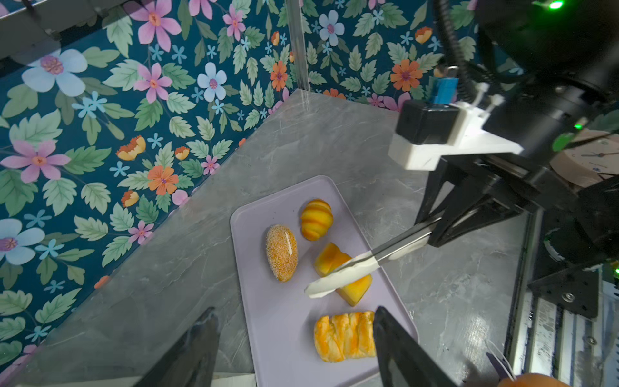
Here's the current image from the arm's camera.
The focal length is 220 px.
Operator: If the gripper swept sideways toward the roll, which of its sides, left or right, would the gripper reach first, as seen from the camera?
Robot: Left.
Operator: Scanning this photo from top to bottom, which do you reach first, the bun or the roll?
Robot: The bun.
